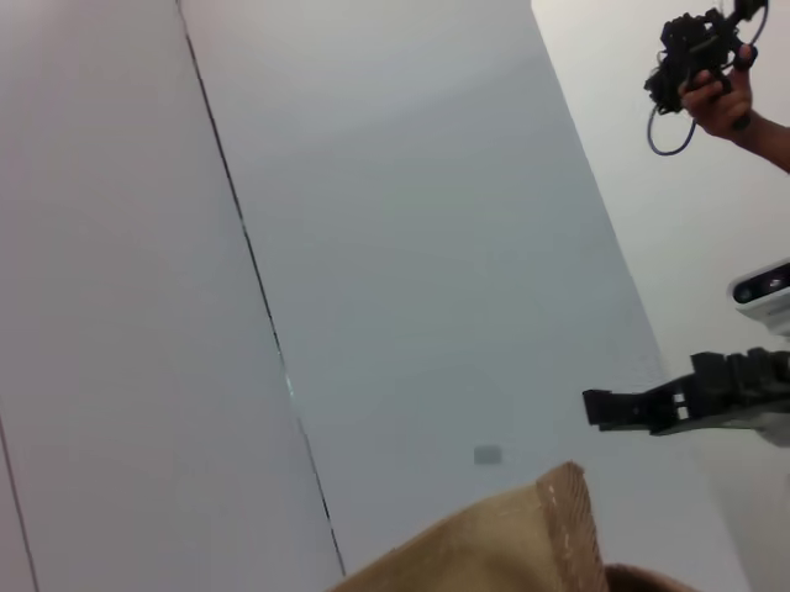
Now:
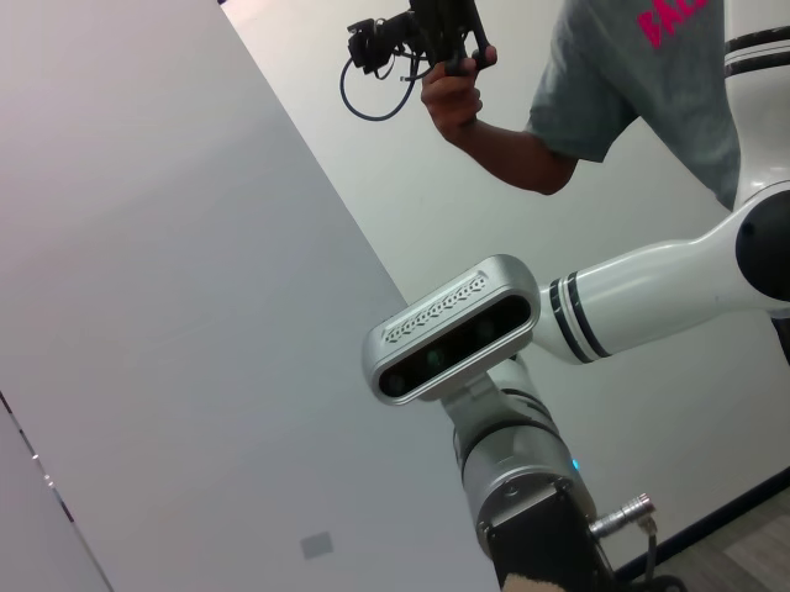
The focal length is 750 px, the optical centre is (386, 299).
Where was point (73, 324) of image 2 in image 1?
[323, 217]
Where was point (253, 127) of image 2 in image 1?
[513, 66]
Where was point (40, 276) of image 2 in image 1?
[305, 171]
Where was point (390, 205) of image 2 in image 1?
[628, 181]
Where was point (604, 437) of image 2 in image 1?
out of view
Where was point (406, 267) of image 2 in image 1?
[630, 247]
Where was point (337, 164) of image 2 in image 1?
[582, 131]
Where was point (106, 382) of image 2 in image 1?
[339, 272]
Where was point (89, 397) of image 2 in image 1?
[323, 281]
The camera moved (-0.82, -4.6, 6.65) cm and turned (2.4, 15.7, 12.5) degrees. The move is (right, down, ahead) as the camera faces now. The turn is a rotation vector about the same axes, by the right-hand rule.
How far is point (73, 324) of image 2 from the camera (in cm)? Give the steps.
In image 1: (323, 217)
Lens distortion: small
Without the rotation = (323, 217) rotated by (-2.4, -15.7, -12.5) degrees = (93, 284)
Disparity in y = 284 − 324 = -40 px
Pixels from centre = 284 − 299 = -15 px
Depth = (focal length × move down − pixels from centre × move ahead) ÷ disparity = (750 × (-4.6) − (-15) × 6.65) ÷ (-40) = (-3450 − (-99.75)) ÷ (-40) = -3350.25 ÷ (-40) = 83.8 cm
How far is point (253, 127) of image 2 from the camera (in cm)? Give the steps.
In image 1: (513, 66)
Lens distortion: small
Without the rotation = (513, 66) rotated by (-2.4, -15.7, -12.5) degrees = (258, 101)
Disparity in y = 101 − 127 = -26 px
Pixels from centre = 101 − 299 = -198 px
Depth = (focal length × move down − pixels from centre × move ahead) ÷ disparity = (750 × (-4.6) − (-198) × 6.65) ÷ (-26) = (-3450 − (-1316.7)) ÷ (-26) = -2133.3 ÷ (-26) = 82.1 cm
